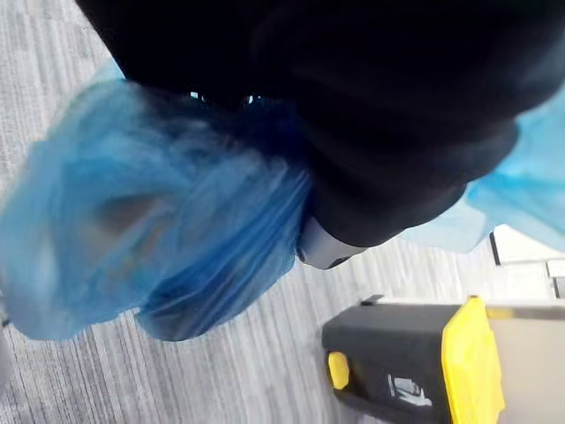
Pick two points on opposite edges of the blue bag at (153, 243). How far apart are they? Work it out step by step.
Physical size ≈ 7.6 cm
Opposite edges: (153, 336), (155, 91)
Size in pixels = √((155 − 153)² + (336 − 91)²) = 245 px
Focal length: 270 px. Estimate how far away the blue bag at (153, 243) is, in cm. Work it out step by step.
Distance = focal length × physical size ÷ size in pixels = 270 × 7.6 ÷ 245 = 8.4 cm
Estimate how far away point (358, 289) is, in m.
1.102
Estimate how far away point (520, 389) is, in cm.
82.0
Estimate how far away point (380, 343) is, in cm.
78.2
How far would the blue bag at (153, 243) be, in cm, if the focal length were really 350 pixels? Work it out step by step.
Distance = focal length × physical size ÷ size in pixels = 350 × 7.6 ÷ 245 = 10.9 cm
